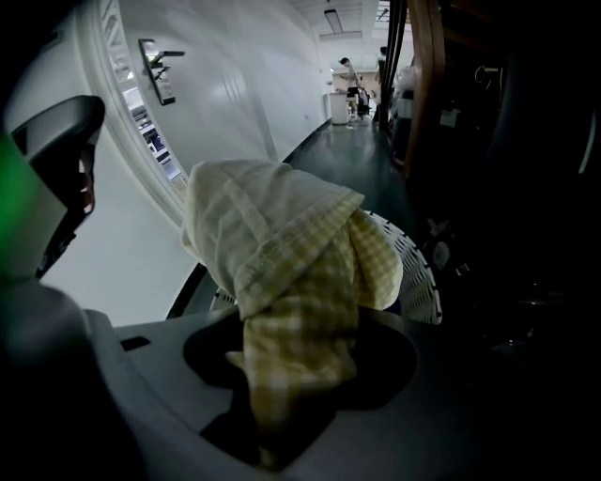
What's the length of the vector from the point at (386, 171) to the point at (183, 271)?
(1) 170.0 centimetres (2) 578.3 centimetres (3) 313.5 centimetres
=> (1)
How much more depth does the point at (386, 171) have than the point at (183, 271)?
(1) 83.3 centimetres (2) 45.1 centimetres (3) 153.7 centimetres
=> (2)
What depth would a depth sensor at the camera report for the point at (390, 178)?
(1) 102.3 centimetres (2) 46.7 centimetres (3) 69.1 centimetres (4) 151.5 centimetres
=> (1)
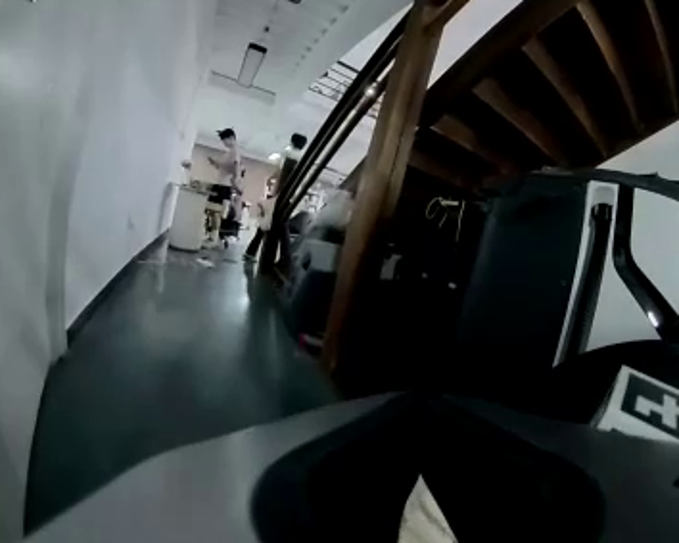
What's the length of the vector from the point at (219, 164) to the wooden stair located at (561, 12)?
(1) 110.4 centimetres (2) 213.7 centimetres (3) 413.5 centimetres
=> (3)
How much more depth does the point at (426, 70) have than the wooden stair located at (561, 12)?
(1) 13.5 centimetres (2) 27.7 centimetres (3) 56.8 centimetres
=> (3)
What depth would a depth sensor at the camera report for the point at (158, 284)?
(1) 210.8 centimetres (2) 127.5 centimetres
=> (1)
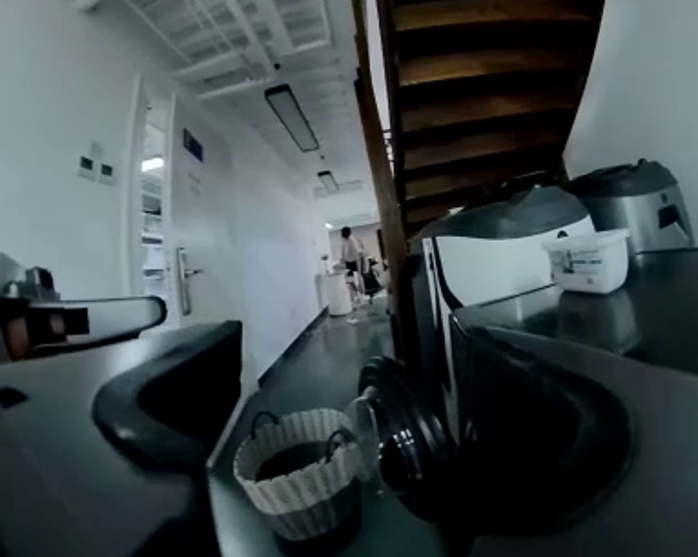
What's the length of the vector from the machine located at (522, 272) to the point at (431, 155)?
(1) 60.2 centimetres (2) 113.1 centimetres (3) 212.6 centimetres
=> (2)
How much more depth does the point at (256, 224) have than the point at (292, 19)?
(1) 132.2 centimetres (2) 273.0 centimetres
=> (1)
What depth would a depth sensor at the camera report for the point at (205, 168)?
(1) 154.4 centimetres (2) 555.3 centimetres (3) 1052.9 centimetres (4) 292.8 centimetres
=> (1)
